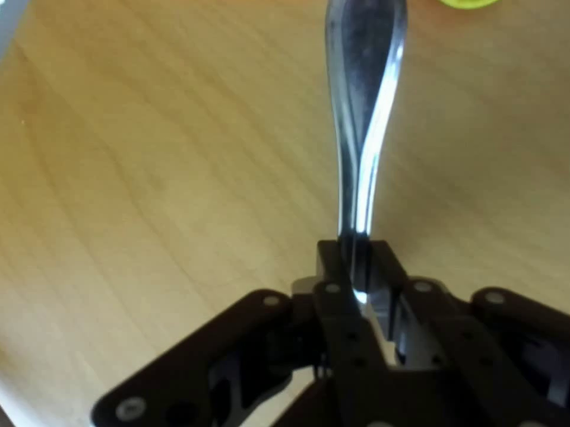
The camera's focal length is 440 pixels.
I'm wondering how far the surface at (120, 111) is from the knife handle @ (366, 88). Answer in metres.
Answer: 0.13 meters
Please compare the surface at (480, 247) and the surface at (382, 309) and say which is nearer to the camera.
Answer: the surface at (382, 309)
What's the range from the camera to the knife handle @ (366, 88) (metres)?
Answer: 0.15 meters
Compute the norm of the vector from the surface at (480, 247) to the surface at (73, 28). Answer in metres.
Answer: 0.22 meters
